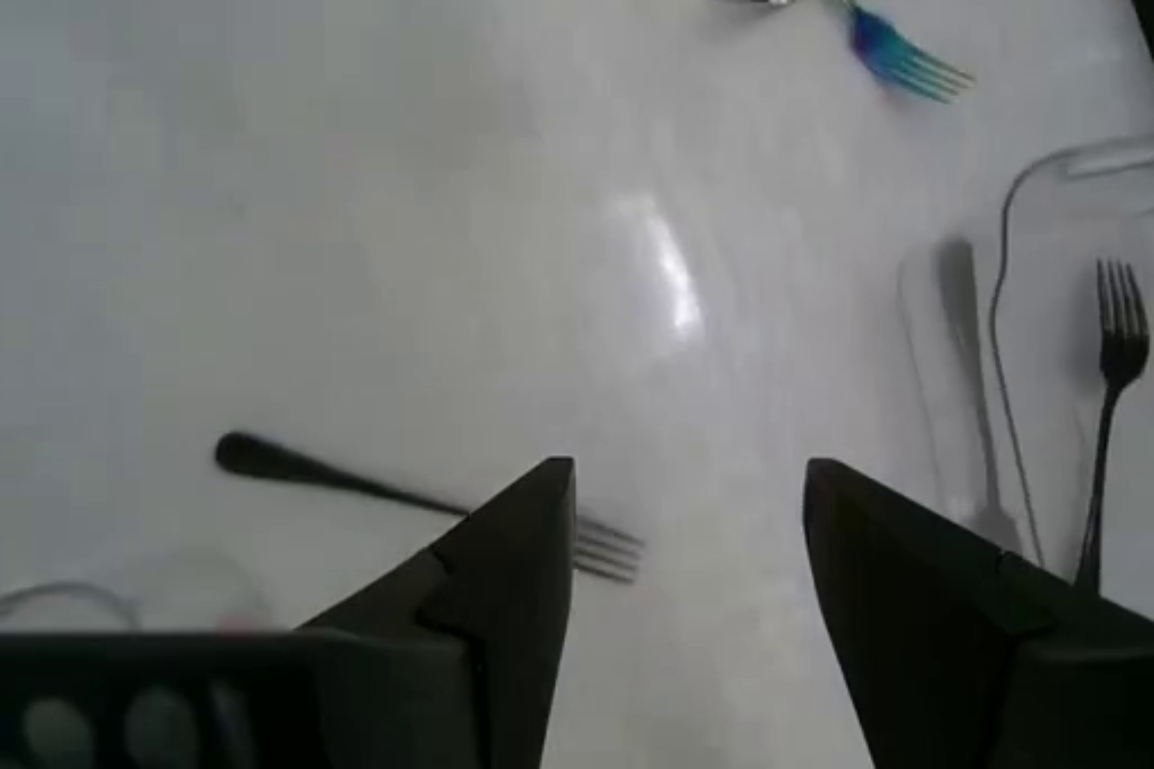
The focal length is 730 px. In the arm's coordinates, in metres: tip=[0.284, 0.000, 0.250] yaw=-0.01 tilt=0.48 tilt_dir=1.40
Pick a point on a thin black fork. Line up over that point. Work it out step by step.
Thin black fork: at (1121, 300)
Spot straight below the gripper: (607, 457)
Error right in the picture ≈ 0.281 m
Error up in the picture ≈ 0.085 m
Picture right, in the arm's axes = (cos(yaw), sin(yaw)) = (cos(-0.01), sin(-0.01)) = (1.000, -0.010)
Picture up, in the arm's axes = (-sin(yaw), cos(yaw)) = (0.010, 1.000)
Move = error right × picture right + error up × picture up = 0.281 × (1.000, -0.010) + 0.085 × (0.010, 1.000) = (0.282, 0.082) m
Goal = tip + move = (0.284, 0.000) + (0.282, 0.082) = (0.566, 0.082) m
Length of the move = √(0.282² + 0.082²) = 0.294 m
Lined up before moving (within 0.02 m)? 0.294 ≥ 0.02, so no
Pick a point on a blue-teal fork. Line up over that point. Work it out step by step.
Blue-teal fork: at (914, 69)
Spot straight below the gripper: (607, 457)
Error right in the picture ≈ 0.169 m
Error up in the picture ≈ 0.213 m
Picture right, in the arm's axes = (cos(yaw), sin(yaw)) = (cos(-0.01), sin(-0.01)) = (1.000, -0.010)
Picture up, in the arm's axes = (-sin(yaw), cos(yaw)) = (0.010, 1.000)
Move = error right × picture right + error up × picture up = 0.169 × (1.000, -0.010) + 0.213 × (0.010, 1.000) = (0.171, 0.211) m
Goal = tip + move = (0.284, 0.000) + (0.171, 0.211) = (0.455, 0.211) m
Length of the move = √(0.171² + 0.211²) = 0.272 m
Lined up before moving (within 0.02 m)? 0.272 ≥ 0.02, so no
